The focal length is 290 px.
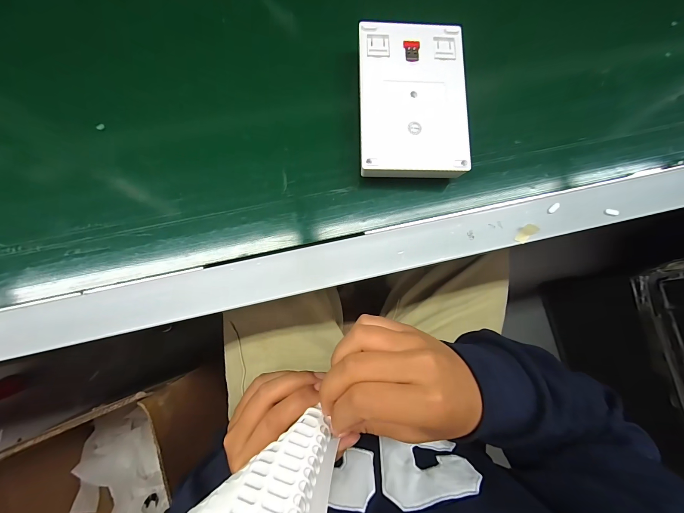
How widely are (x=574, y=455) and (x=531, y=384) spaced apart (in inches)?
2.73

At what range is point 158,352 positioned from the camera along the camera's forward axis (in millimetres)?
1096

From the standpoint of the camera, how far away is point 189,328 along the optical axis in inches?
46.15

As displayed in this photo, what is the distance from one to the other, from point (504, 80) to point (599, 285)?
0.961 m

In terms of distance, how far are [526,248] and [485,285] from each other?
0.865 meters

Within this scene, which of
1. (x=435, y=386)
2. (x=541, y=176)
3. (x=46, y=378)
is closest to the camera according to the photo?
(x=435, y=386)

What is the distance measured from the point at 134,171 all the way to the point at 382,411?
1.150 meters

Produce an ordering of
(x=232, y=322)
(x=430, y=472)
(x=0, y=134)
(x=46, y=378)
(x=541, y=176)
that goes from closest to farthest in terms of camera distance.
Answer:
(x=430, y=472)
(x=541, y=176)
(x=232, y=322)
(x=0, y=134)
(x=46, y=378)

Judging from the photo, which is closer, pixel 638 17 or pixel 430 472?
pixel 430 472

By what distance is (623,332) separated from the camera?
103.0cm

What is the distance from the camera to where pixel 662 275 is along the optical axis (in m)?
0.737

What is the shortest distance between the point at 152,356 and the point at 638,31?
151.5 centimetres

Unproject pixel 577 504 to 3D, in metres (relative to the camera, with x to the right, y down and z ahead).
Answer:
(0.162, 0.170, 0.198)

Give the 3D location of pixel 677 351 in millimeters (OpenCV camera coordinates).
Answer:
(832, 236, 717)

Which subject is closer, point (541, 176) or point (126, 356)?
point (541, 176)

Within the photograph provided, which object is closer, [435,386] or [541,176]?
[435,386]

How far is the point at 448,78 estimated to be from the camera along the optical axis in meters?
0.266

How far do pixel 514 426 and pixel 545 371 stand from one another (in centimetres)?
5.2

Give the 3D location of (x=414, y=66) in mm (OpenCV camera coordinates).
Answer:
(67, -176, 268)

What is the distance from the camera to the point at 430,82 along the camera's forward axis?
0.263 meters

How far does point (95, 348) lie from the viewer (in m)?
0.975

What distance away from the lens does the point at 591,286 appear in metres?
1.139

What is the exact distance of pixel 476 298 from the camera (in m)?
0.462
